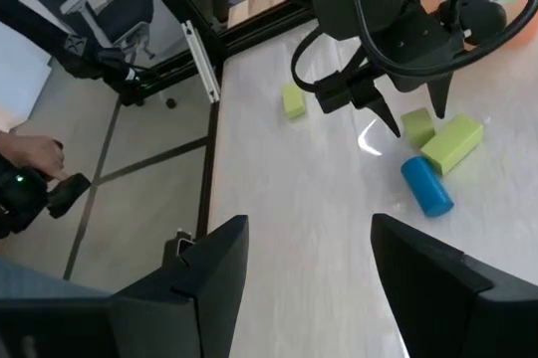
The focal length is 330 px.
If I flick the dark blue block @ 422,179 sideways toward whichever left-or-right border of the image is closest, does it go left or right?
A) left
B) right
B

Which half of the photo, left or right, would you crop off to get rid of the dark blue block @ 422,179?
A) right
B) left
A

